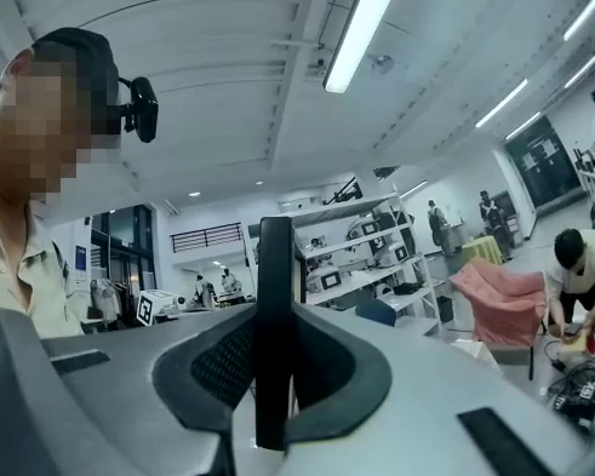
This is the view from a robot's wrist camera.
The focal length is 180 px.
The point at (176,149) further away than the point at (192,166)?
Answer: no
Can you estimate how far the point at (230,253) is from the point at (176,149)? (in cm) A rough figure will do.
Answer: 604
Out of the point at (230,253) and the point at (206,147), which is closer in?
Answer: point at (206,147)
